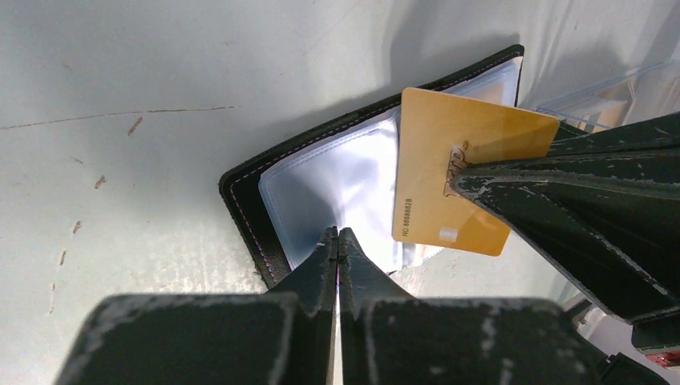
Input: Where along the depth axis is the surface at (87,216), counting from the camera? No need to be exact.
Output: 100 mm
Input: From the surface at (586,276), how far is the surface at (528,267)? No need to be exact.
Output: 231 mm
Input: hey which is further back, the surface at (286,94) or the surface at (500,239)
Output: the surface at (500,239)
